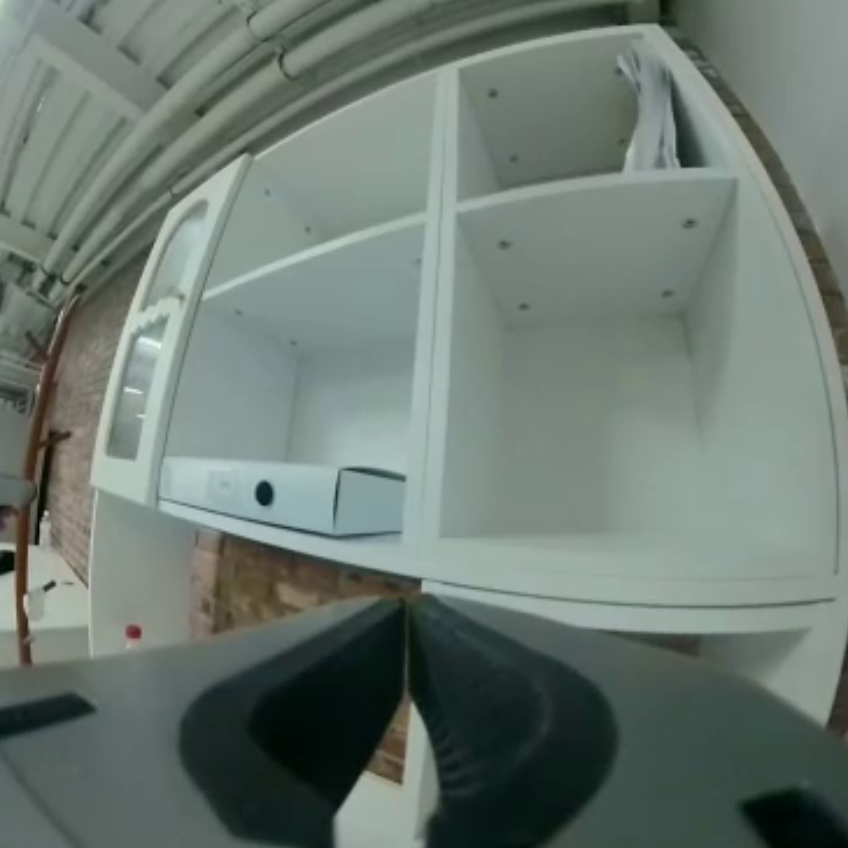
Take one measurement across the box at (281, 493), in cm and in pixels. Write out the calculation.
Physical size ≈ 6.4 cm
Edge pixels: (279, 528), (284, 461)
Size in pixels = sqrt((284 - 279)^2 + (528 - 461)^2) = 67 px
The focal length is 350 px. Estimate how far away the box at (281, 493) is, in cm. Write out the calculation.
Distance = focal length * physical size / size in pixels = 350 * 6.4 / 67 = 33.4 cm
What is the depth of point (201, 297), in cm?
49.2
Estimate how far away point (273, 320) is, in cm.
54.6
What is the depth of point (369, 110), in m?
0.449
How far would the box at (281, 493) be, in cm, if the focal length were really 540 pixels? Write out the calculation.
Distance = focal length * physical size / size in pixels = 540 * 6.4 / 67 = 51.6 cm
